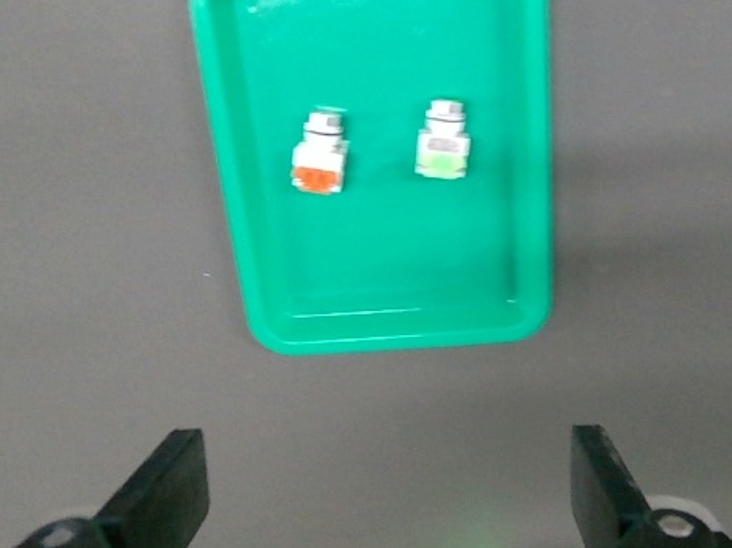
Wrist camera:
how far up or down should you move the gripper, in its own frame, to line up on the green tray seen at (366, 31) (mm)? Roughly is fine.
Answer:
Move the gripper 192 millimetres up.
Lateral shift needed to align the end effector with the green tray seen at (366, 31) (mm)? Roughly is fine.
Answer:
Should be 41 millimetres left.
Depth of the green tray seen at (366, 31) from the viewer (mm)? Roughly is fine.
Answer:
Roughly 493 millimetres.
